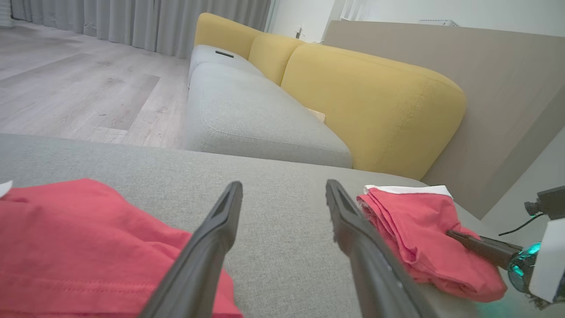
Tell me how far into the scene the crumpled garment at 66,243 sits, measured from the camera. Estimated at 4.7 in.
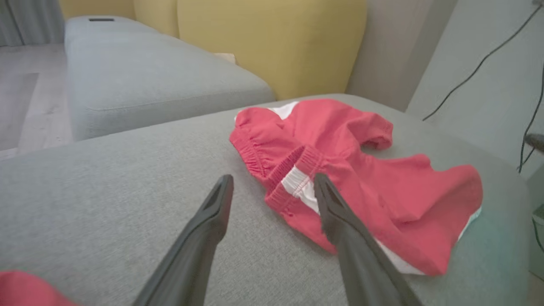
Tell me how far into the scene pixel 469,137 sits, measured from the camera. Estimated at 32.9 in.
